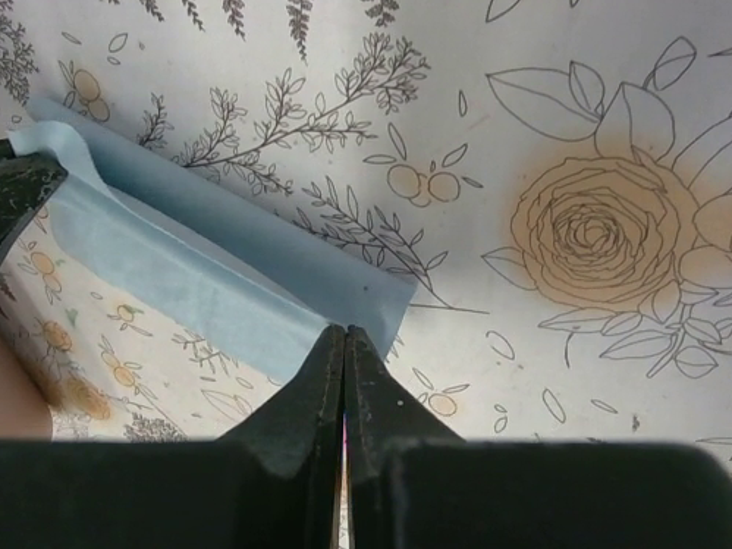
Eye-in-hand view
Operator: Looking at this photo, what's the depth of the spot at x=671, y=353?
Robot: 14.5 cm
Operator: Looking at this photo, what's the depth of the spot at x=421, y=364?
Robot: 18.0 cm
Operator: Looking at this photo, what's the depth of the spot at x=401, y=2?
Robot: 12.5 cm
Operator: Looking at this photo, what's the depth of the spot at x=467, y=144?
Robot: 13.7 cm
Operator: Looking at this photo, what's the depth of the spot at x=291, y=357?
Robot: 20.1 cm
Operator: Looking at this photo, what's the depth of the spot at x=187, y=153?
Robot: 17.2 cm
